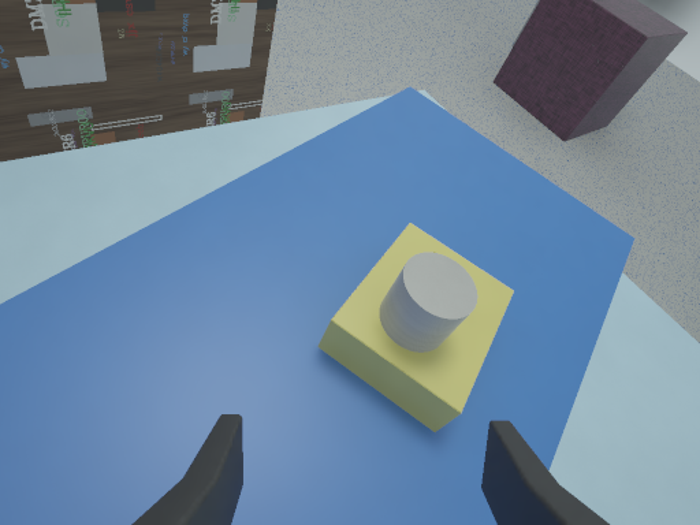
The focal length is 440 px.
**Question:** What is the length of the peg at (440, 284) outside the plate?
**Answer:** roughly 0.034 m

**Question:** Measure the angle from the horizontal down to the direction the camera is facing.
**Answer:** roughly 49°

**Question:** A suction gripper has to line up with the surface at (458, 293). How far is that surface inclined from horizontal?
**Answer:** roughly 0°

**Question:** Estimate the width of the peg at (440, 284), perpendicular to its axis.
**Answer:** roughly 0.039 m

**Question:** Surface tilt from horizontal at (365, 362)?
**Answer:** roughly 90°

